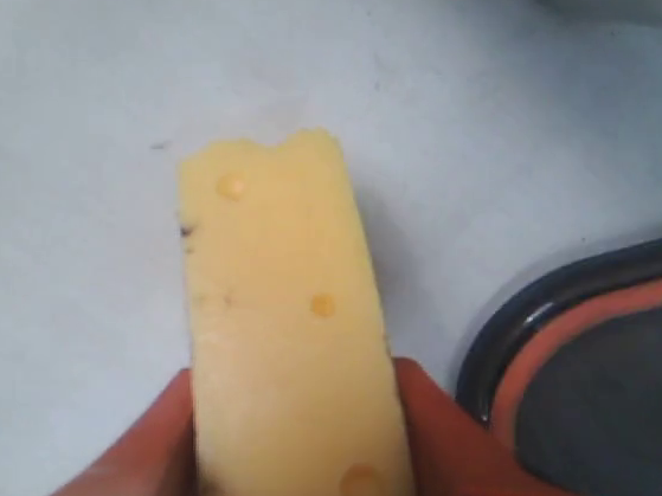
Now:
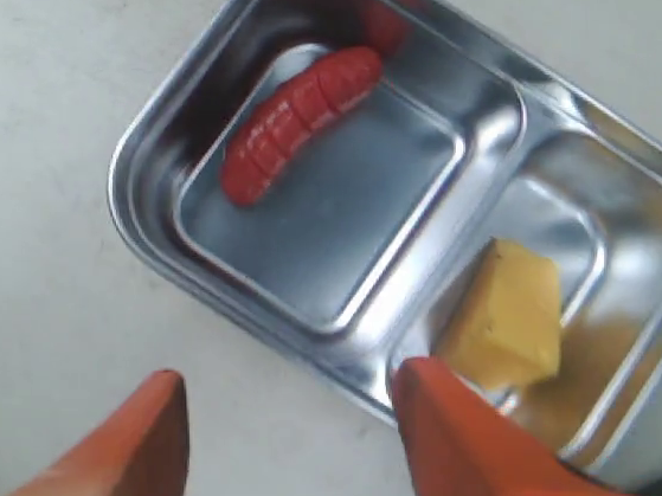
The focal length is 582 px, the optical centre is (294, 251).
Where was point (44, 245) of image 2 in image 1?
out of view
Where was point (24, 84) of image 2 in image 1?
out of view
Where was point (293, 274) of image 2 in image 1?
out of view
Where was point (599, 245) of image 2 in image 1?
out of view
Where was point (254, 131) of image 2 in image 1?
out of view
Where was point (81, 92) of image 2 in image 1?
out of view
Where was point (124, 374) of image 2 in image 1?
out of view
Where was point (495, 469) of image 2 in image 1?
on the gripper
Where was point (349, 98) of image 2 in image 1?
out of view
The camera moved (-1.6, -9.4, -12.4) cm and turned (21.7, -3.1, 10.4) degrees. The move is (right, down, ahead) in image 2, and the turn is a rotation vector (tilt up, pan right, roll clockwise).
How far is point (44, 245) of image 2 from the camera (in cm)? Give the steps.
In image 1: out of view, so can't triangulate
Depth ≈ 26.6 cm
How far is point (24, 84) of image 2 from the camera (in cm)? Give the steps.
In image 1: out of view, so can't triangulate
Depth ≈ 27.1 cm
